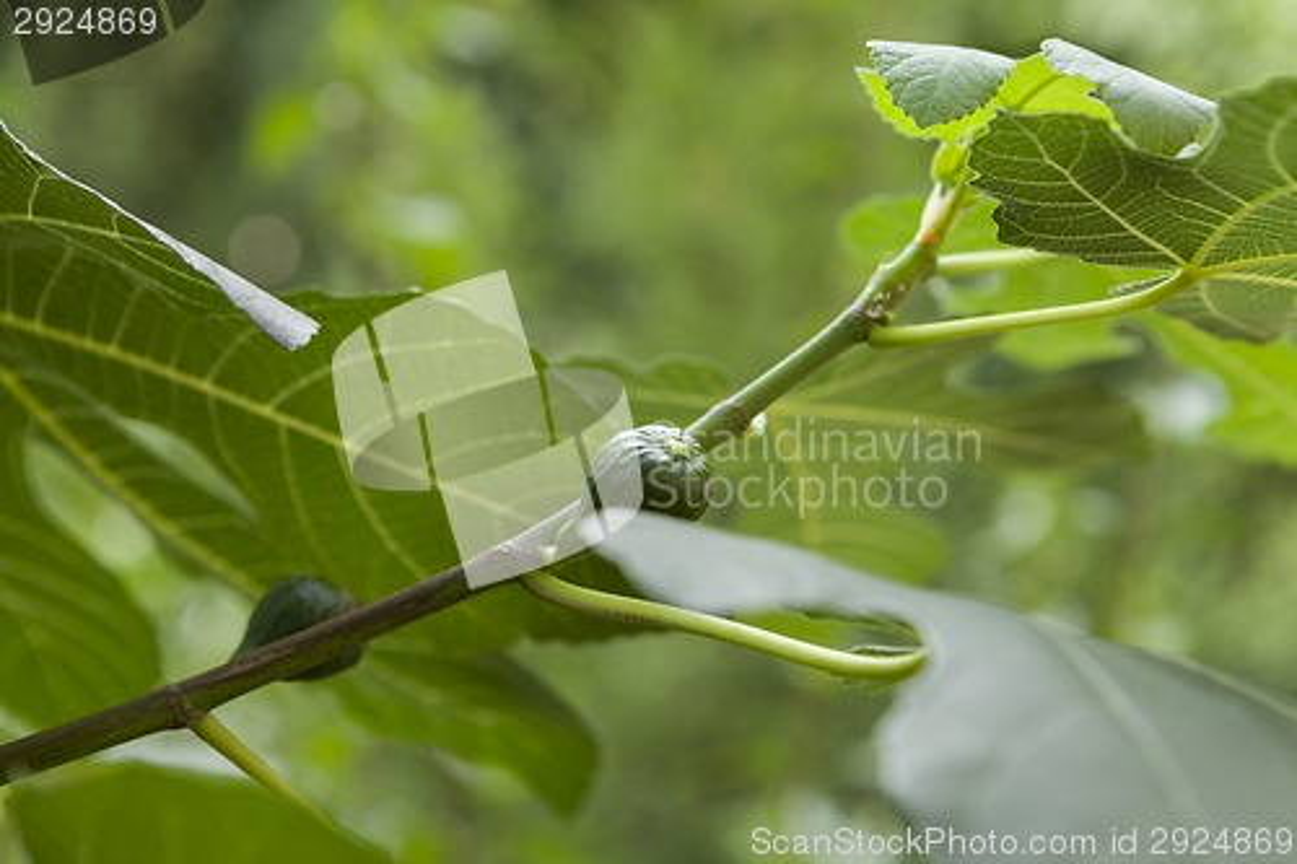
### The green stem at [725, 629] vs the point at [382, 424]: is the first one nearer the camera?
yes

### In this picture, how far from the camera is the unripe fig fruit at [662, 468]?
44.2 centimetres

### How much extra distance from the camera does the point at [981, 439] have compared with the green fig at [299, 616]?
18.8 centimetres

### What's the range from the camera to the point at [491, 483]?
52.9 centimetres

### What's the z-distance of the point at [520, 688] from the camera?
58.7 centimetres

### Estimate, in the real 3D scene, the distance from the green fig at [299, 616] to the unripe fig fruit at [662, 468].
8.1 centimetres

